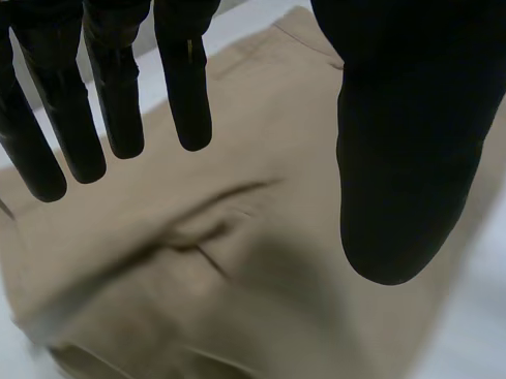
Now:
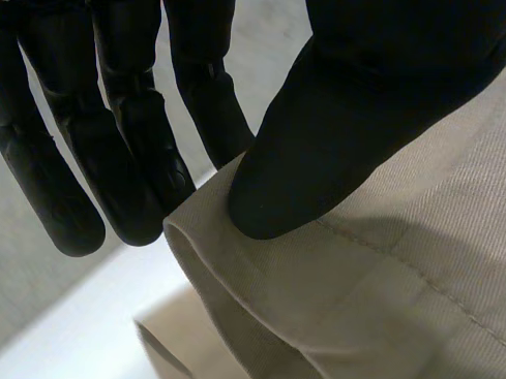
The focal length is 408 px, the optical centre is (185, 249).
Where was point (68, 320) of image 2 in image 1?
out of view
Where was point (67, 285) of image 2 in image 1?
out of view
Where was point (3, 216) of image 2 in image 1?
out of view
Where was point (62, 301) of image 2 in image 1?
out of view
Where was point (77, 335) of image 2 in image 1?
out of view
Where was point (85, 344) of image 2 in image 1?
out of view
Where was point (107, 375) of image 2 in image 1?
out of view
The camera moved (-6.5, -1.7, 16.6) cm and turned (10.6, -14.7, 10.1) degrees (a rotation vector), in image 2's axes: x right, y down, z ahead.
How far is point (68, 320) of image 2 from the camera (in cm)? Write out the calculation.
Match in image 1: out of view, so can't triangulate
Depth by eye ≈ 52.0 cm
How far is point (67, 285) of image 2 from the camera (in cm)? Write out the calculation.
Match in image 1: out of view, so can't triangulate
Depth by eye ≈ 60.5 cm
